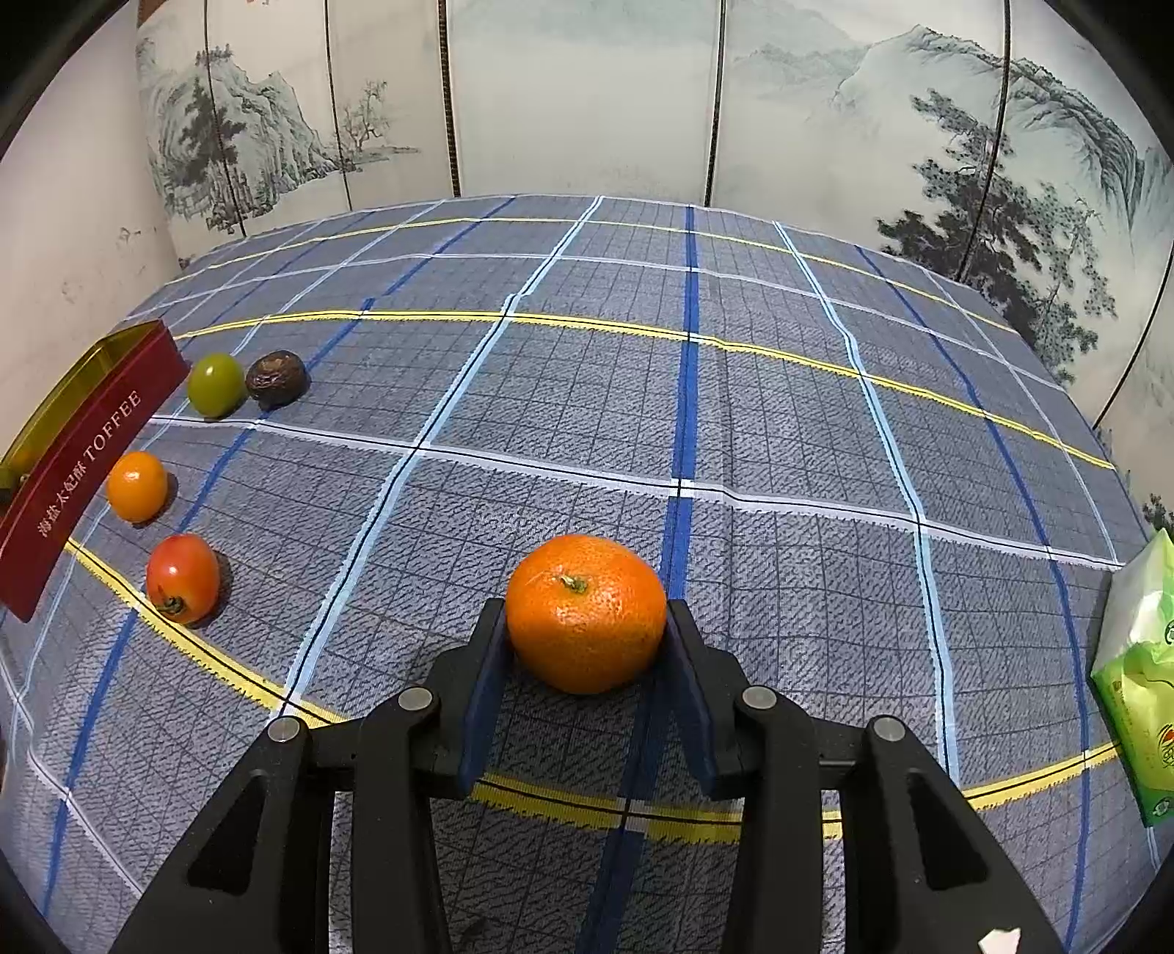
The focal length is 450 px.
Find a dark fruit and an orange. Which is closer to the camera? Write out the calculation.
Dark fruit: pixel (279, 379), depth ~ 18.6 cm
Orange: pixel (585, 604), depth ~ 9.9 cm
Compare the depths: 9.9 < 18.6
Closer: orange
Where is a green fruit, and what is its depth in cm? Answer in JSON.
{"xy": [218, 379], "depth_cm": 18.0}
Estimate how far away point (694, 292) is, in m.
0.268
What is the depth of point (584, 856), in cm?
8.4
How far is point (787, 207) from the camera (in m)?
0.621
